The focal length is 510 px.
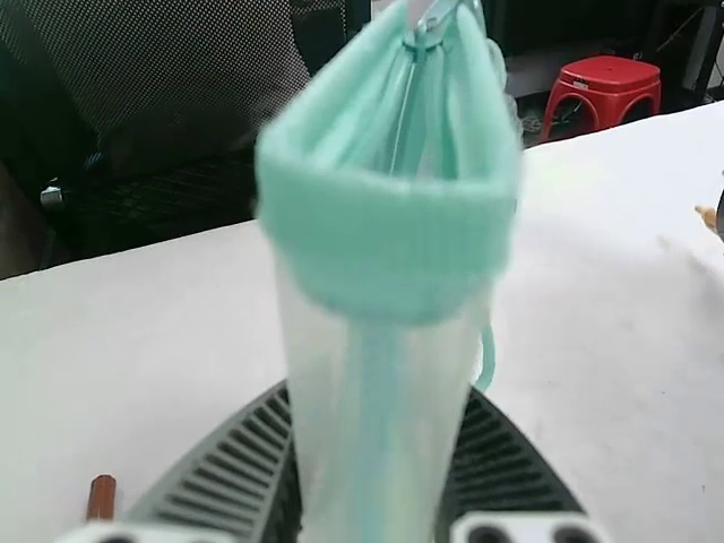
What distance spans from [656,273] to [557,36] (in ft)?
6.474

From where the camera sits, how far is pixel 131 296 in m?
0.360

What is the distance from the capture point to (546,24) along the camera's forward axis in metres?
1.969

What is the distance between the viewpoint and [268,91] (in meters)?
0.691

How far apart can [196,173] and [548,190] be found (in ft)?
1.545

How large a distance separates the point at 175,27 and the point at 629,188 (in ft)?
1.723

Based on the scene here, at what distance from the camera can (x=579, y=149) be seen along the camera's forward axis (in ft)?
1.661

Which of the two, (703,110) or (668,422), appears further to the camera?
(703,110)

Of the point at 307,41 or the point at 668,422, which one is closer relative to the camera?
the point at 668,422

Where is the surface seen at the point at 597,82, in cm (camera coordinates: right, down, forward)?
(74.9, -60.5, 162.8)

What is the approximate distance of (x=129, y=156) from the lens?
2.266ft

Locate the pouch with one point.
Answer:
[385,225]

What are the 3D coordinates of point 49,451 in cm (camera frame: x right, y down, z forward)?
(-16.2, 9.3, 26.5)

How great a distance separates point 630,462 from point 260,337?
21.2 centimetres

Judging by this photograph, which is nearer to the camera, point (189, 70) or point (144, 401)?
point (144, 401)

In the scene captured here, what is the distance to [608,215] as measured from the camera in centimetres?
41.2

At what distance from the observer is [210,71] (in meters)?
0.649

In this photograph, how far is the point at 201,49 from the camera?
24.78 inches
